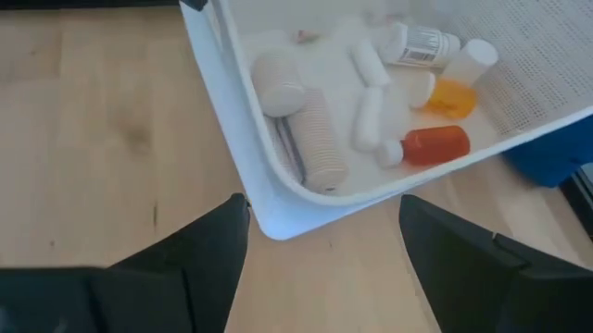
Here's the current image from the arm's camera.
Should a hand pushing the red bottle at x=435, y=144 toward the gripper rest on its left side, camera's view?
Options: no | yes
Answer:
no
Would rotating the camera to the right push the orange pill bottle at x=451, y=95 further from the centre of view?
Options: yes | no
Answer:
no
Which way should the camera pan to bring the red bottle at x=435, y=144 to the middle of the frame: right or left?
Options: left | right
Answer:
right
